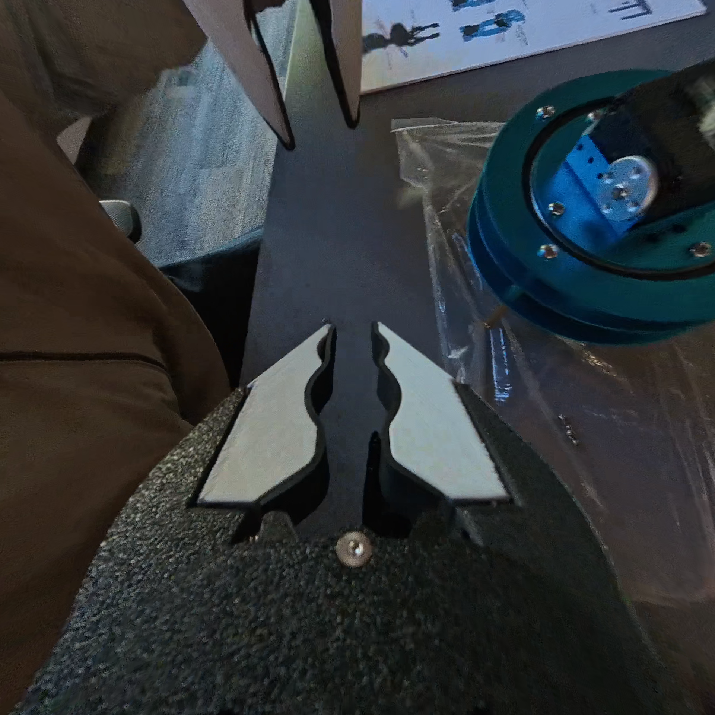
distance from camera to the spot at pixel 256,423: 8.1 centimeters
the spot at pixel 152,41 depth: 21.7 centimeters
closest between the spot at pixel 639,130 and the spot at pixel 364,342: the spot at pixel 639,130
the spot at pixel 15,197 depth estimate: 17.9 centimeters
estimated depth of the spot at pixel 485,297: 19.2 centimeters
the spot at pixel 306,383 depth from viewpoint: 9.5 centimeters
